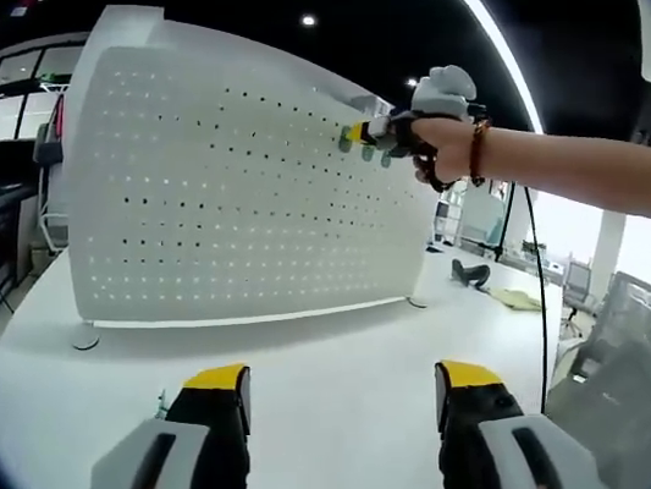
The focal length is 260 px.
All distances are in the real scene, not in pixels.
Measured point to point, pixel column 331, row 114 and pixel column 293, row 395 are 39.3cm apart.
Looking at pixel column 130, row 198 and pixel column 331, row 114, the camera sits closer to pixel column 130, row 198.
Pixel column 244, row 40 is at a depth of 213.7cm.
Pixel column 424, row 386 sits 30.2cm from the camera.
